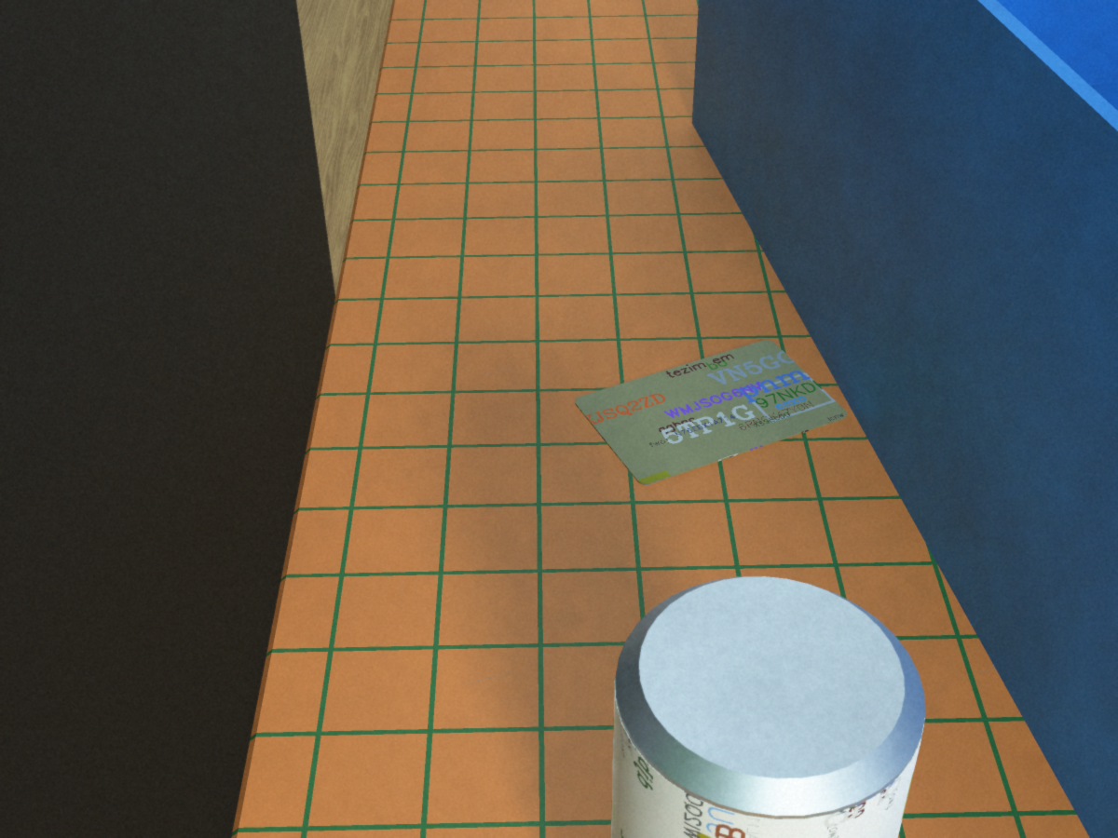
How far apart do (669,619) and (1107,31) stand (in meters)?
0.56

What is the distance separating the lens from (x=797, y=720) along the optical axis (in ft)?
0.75

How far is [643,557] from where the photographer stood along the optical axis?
450mm

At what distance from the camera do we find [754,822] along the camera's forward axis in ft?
0.73

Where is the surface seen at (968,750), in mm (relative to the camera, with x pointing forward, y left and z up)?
(389, -114, -93)

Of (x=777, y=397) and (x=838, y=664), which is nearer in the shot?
(x=838, y=664)

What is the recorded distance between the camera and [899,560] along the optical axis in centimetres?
44.8

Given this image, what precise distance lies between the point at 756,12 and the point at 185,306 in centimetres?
50.6

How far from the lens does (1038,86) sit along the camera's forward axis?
0.35 m

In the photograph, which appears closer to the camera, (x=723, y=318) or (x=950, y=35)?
(x=950, y=35)

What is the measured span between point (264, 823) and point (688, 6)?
57.2cm

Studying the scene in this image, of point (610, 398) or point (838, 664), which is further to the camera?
point (610, 398)

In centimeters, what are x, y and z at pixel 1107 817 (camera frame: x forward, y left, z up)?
(35.6, -14.0, -10.2)

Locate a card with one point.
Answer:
[708,411]

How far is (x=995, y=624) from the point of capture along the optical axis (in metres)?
0.41

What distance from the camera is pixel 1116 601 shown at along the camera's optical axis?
338 millimetres

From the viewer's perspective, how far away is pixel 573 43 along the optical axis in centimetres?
76.3

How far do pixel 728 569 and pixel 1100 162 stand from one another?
17.9 cm
